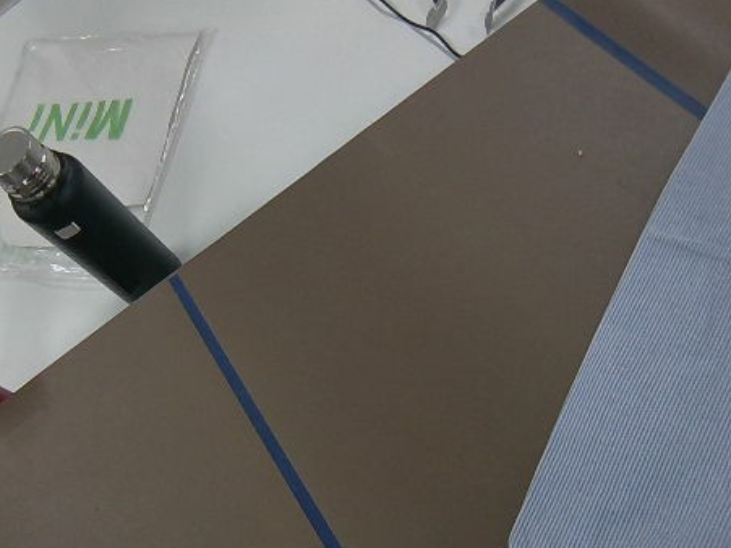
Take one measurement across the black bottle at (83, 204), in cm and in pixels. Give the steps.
Actual span: about 6.6 cm
Endpoints: (49, 240), (102, 185)
Span in the image = sqrt((102 - 49)^2 + (240 - 185)^2) = 76 px
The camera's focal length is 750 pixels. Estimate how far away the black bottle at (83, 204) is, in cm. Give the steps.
Distance from the camera = focal length * actual span / span in the image = 750 * 6.6 / 76 = 65.1 cm
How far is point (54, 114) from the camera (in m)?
0.94
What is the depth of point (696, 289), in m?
0.51
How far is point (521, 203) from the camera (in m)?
0.57
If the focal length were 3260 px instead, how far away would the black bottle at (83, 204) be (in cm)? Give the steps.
Distance from the camera = focal length * actual span / span in the image = 3260 * 6.6 / 76 = 283.1 cm
